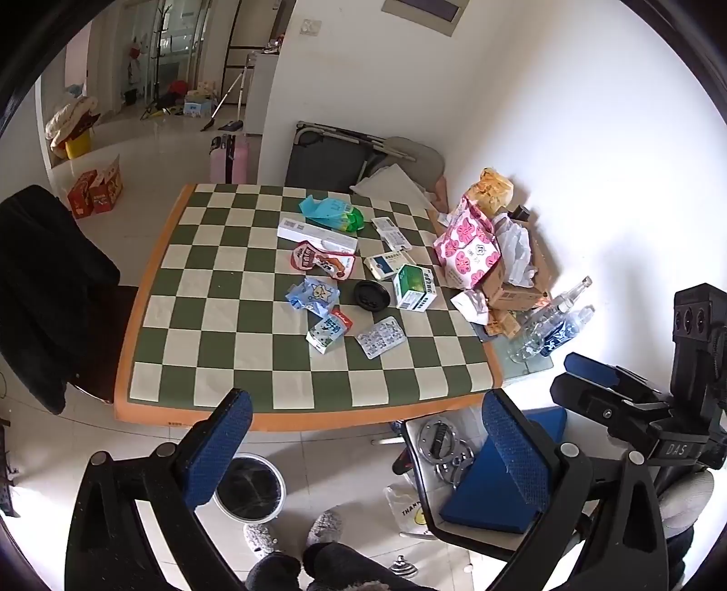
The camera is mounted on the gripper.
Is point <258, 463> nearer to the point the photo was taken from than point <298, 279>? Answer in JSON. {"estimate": false}
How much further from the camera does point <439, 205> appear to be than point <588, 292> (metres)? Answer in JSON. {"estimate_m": 0.690}
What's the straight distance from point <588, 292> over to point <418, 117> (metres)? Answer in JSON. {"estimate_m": 1.144}
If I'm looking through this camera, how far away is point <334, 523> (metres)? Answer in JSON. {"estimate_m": 0.865}
